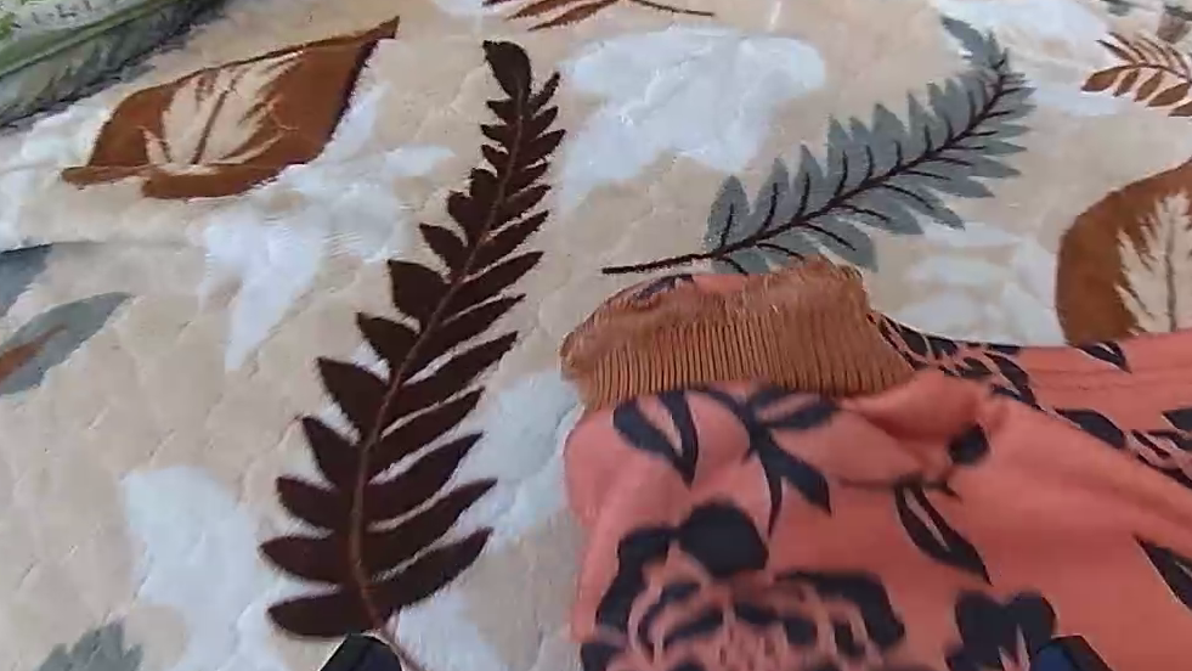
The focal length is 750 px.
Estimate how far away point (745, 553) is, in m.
0.135
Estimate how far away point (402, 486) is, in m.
0.181
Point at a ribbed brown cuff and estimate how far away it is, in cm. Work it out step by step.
Location: (736, 336)
Edge pixels: (563, 345), (884, 323)
Size in the image = √((884 - 563)² + (345 - 323)²) = 322 px
Physical size ≈ 7.0 cm
Distance = focal length × physical size / size in the image = 750 × 7.0 / 322 = 16.3 cm
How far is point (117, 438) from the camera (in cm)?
17.0
